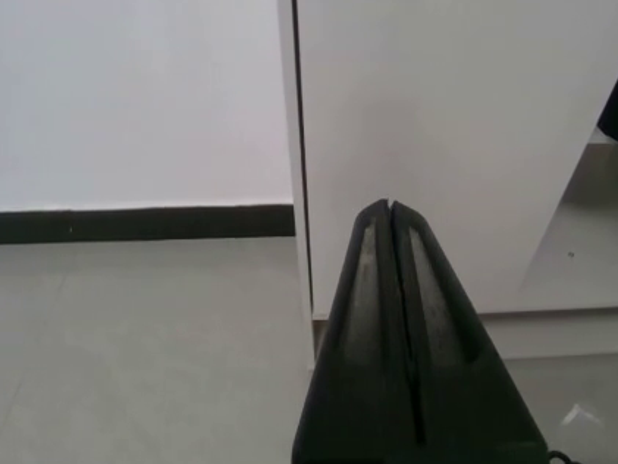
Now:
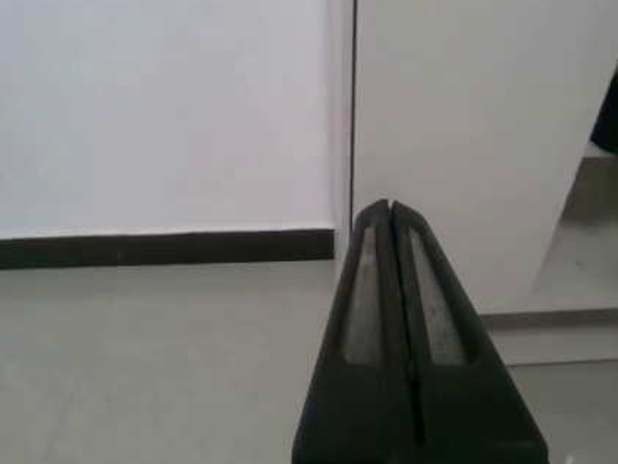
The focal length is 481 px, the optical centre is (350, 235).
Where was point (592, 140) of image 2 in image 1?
[598, 126]
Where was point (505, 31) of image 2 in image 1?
out of view
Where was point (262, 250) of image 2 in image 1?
[224, 228]
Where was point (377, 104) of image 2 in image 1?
[324, 88]
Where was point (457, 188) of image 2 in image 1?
[428, 186]
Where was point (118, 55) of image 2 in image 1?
[34, 4]
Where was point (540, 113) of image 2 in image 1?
[532, 99]
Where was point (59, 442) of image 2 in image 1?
out of view
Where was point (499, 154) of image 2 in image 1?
[480, 147]
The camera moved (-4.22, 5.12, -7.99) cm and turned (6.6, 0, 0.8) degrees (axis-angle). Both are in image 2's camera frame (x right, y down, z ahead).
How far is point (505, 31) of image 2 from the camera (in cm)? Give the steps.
In image 1: out of view, so can't triangulate
Depth by eye ≈ 38.5 cm
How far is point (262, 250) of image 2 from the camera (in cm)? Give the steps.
In image 1: (224, 228)
Lens distortion: small
Without the rotation = (224, 228) rotated by (-6.6, 0, -0.8) degrees = (224, 285)
Disparity in x = 224 − 262 = -38 px
Pixels from centre = 224 − 350 = -126 px
Depth = (focal length × move right − pixels from centre × move ahead) ÷ disparity = (481 × (-4.22) − (-126) × (-7.99)) ÷ (-38) = (-2029.82 − 1006.74) ÷ (-38) = -3036.56 ÷ (-38) = 79.9 cm
